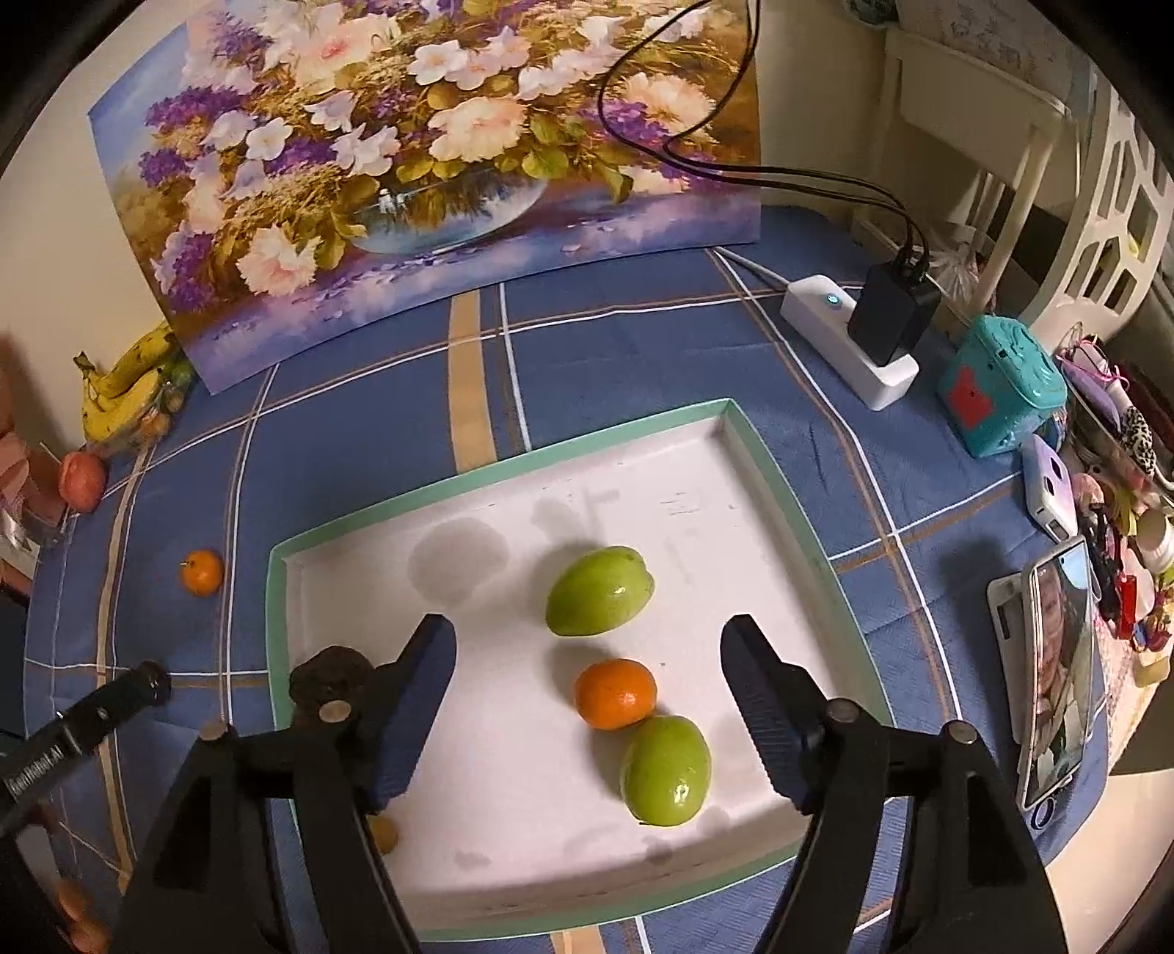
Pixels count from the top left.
Between the flower painting and the orange at (613, 690), which has the larger pixel column number, counting from the image's left edge: the orange at (613, 690) or the flower painting?
The orange

Which way should I push the flower painting to get it farther from the orange at (613, 690): right or left, from the camera's view?
Left

If a horizontal line swept up the image from its bottom edge, which would it touch first, the flower painting or the large green fruit at (609, 584)?
The large green fruit

